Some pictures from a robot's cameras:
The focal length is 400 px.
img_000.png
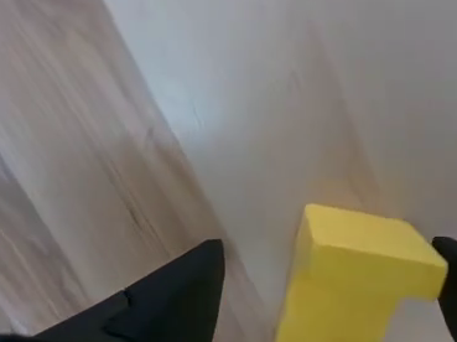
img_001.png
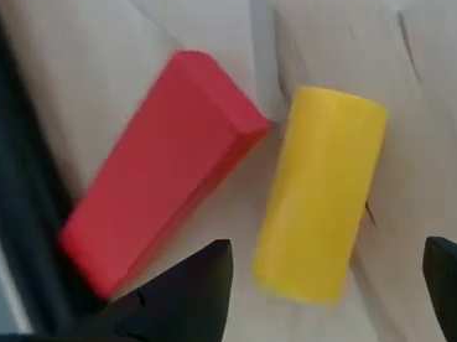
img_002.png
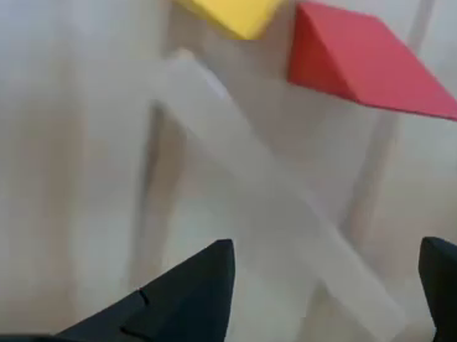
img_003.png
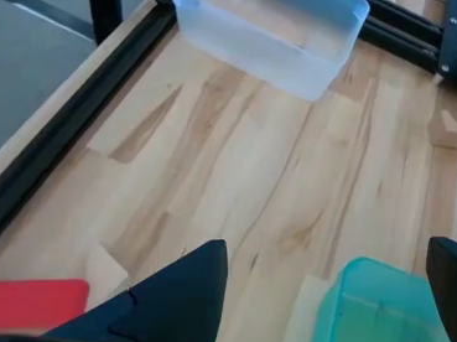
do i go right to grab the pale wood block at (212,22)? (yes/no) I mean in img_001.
no

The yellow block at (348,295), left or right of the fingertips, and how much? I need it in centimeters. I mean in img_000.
right 0.2 centimeters

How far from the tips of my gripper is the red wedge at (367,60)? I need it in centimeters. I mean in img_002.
5.3 centimeters

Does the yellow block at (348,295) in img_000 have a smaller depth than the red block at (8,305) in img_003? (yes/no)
yes

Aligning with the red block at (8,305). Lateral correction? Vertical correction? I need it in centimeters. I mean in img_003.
left 18.9 centimeters / down 10.0 centimeters

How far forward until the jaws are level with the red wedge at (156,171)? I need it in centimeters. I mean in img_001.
1.2 centimeters

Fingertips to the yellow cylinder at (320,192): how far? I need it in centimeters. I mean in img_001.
1.8 centimeters

